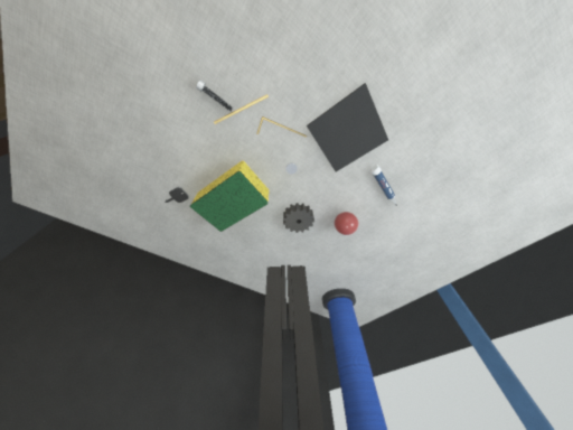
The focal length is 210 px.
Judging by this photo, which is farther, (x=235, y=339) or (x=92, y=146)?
(x=235, y=339)

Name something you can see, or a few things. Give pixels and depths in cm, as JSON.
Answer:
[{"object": "tile", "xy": [349, 129], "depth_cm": 29.4}, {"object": "sponge", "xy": [231, 197], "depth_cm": 31.8}, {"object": "bolt", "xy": [213, 94], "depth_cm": 26.0}, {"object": "ball", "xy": [346, 223], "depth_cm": 36.1}, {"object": "gear", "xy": [298, 217], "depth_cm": 37.3}, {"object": "hex key", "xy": [279, 125], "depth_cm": 29.2}]

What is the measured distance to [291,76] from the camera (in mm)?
258

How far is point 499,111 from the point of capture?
28.8 centimetres

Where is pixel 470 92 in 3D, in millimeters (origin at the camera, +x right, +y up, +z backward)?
(239, 159, -272)

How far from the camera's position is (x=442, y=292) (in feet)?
5.193

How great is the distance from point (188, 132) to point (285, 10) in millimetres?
186

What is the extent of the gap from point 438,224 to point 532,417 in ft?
4.826

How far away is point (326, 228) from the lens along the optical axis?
41.8 centimetres

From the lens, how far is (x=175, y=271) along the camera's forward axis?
63.5 centimetres

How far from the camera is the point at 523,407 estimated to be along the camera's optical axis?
42.03 inches

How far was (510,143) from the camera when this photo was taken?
1.039 feet

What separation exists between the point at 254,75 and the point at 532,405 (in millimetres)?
1870

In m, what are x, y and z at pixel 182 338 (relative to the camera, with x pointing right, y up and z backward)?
(-0.265, -0.317, -0.536)

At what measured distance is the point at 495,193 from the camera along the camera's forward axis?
14.66 inches

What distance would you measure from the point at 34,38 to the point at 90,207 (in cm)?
24.2

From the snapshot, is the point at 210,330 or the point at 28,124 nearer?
the point at 28,124

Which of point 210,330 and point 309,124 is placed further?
point 210,330
